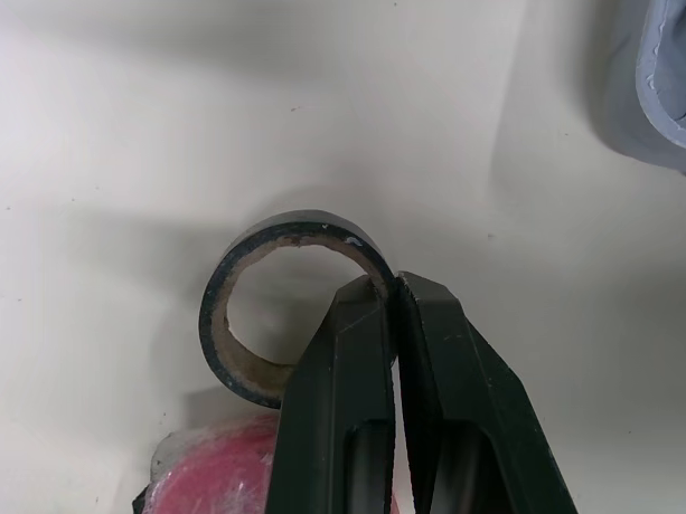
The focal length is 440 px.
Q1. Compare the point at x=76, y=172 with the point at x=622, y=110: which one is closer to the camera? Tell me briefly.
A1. The point at x=622, y=110, I think.

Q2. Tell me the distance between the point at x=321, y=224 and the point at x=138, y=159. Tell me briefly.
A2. Just about 0.056 metres.

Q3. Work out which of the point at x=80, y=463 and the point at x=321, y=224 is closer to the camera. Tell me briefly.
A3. Going with the point at x=321, y=224.

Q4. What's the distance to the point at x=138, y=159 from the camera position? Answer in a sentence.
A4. The camera is 0.110 metres from the point at x=138, y=159.

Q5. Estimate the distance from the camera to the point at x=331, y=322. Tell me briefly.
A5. Roughly 0.077 metres.

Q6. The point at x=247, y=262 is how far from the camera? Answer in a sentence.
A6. The point at x=247, y=262 sits about 0.092 metres away.

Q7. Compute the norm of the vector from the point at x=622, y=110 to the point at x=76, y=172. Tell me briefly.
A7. Just about 0.128 metres.

